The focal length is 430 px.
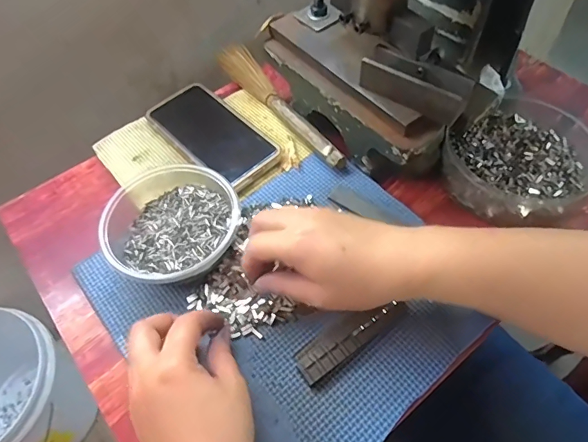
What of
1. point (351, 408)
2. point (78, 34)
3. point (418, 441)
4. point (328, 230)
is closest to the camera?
point (328, 230)

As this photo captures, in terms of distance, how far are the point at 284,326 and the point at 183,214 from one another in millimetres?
134

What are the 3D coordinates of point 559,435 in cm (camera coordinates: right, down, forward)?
(25.6, 20.6, 41.6)

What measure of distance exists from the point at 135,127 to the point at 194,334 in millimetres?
294

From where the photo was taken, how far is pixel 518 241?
0.28 meters

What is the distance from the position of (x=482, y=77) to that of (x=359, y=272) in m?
0.29

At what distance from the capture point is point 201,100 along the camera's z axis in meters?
0.49

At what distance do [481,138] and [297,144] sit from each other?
0.19 metres

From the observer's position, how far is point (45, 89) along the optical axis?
2.039 ft

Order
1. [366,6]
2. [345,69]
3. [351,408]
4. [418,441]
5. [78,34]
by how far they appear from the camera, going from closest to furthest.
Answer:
1. [351,408]
2. [366,6]
3. [345,69]
4. [418,441]
5. [78,34]

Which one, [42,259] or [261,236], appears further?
[42,259]

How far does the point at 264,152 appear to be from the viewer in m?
0.44

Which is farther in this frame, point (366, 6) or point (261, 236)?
point (366, 6)

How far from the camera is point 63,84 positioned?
62.6 cm

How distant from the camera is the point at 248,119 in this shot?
488 mm

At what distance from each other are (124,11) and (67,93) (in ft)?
0.49

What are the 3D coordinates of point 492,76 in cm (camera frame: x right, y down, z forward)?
(20.7, -15.1, 45.2)

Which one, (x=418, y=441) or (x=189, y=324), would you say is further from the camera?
(x=418, y=441)

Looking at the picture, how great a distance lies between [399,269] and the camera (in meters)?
0.28

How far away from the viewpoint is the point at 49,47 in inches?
23.42

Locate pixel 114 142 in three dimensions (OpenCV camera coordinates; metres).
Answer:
(-0.197, -0.087, 0.478)

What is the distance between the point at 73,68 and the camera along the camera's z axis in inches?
24.26

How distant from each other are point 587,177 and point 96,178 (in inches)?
19.48
